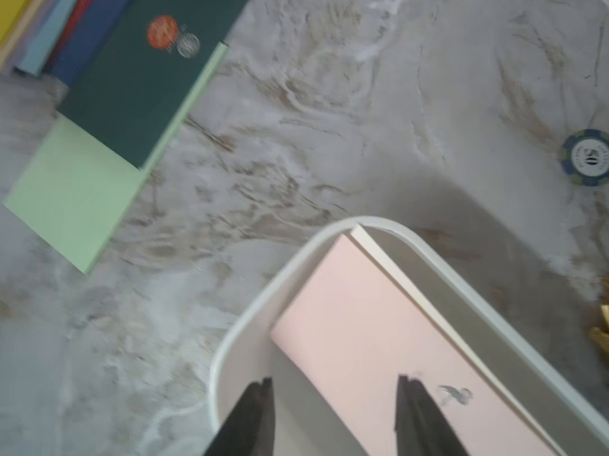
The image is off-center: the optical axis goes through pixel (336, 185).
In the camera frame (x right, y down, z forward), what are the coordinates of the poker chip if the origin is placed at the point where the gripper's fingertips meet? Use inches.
[7.3, -2.7, 7.2]

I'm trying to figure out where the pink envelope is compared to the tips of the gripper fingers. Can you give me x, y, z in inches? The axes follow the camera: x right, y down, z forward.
[0.5, 1.3, 5.2]

